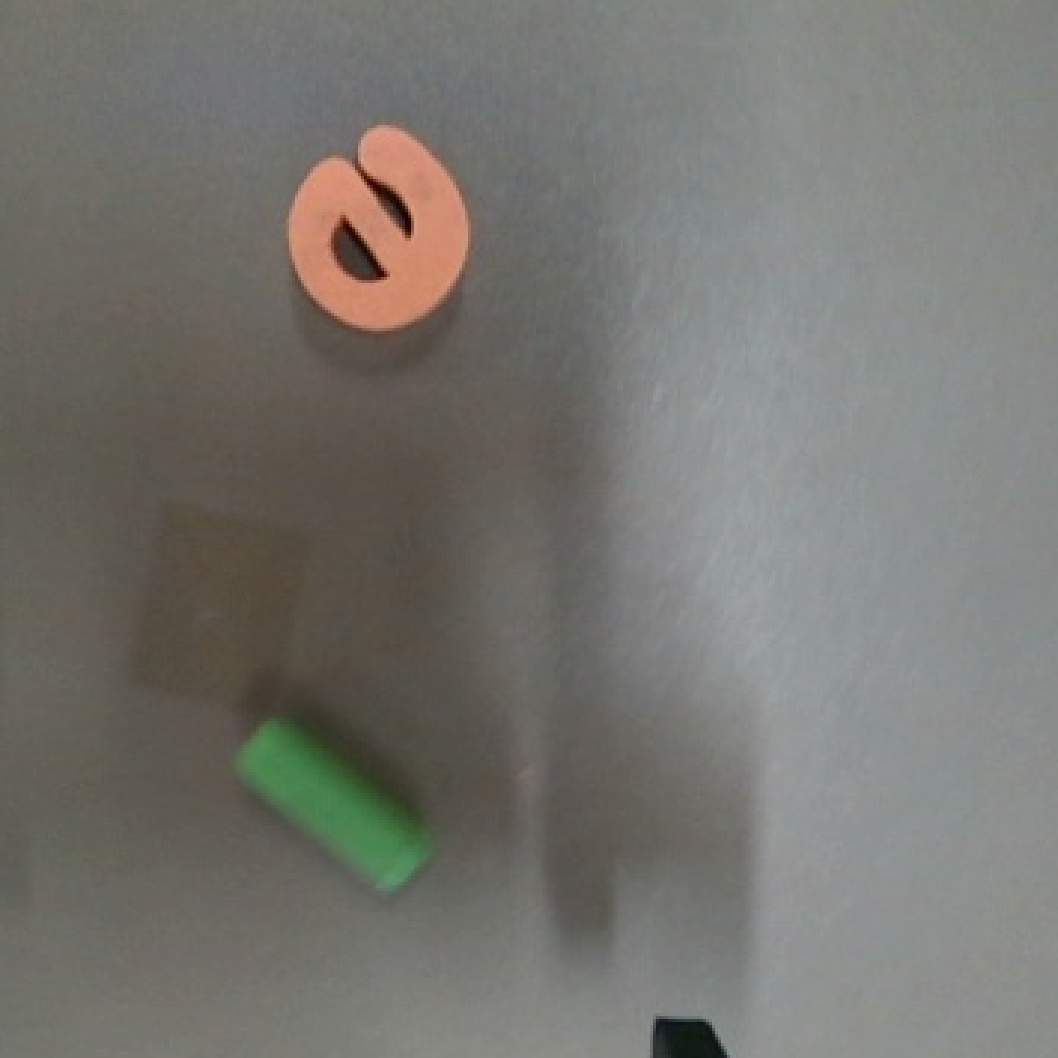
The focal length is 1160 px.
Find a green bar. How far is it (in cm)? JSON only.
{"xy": [379, 841], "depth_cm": 17.7}
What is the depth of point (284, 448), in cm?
17.5
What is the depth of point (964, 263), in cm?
16.5
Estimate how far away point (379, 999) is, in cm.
19.0
